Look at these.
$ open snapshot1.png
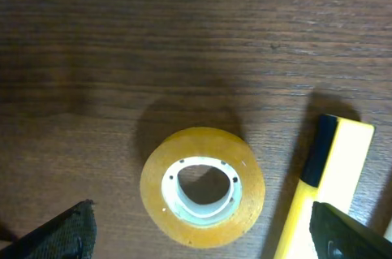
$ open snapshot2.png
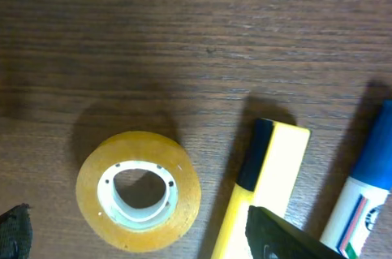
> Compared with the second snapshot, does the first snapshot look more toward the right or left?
Left.
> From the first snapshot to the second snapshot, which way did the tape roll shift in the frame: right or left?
Left.
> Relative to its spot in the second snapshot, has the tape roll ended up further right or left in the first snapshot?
Right.
